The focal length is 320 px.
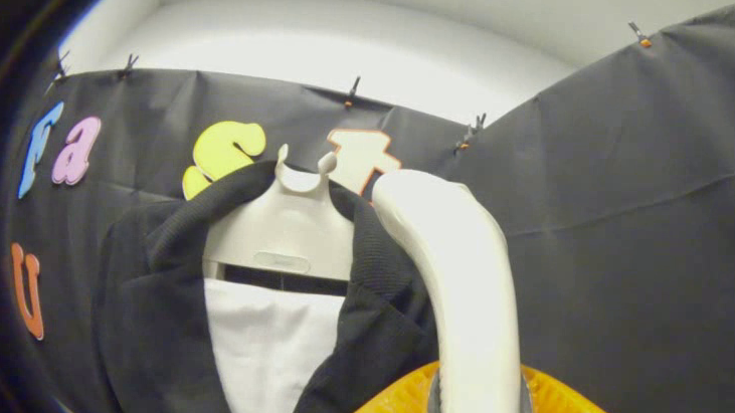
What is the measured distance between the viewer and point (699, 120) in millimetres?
233

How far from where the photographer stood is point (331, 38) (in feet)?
3.210

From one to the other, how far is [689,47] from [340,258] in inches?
22.93

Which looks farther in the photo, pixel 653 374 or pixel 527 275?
pixel 527 275

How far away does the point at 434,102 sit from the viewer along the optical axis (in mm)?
963

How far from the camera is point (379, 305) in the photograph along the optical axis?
0.705 ft

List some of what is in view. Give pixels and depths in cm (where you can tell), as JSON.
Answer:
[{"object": "white garment", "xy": [270, 361], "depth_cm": 20.3}, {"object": "pale plastic hanger", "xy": [282, 232]}]

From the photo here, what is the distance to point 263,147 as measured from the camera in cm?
74.1

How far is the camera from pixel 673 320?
21.5 cm

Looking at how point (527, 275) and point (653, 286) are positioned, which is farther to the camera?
point (527, 275)

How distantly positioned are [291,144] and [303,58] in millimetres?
373

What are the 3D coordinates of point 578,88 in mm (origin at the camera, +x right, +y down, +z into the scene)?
(372, -275, 483)

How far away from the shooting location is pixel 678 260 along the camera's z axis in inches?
9.20

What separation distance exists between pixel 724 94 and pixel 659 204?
0.213m

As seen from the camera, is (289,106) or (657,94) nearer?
(657,94)

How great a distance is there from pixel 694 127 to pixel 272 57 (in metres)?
1.044

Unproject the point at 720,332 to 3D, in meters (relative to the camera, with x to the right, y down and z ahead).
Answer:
(0.344, 0.147, 0.151)

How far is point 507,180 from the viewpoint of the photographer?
0.621m
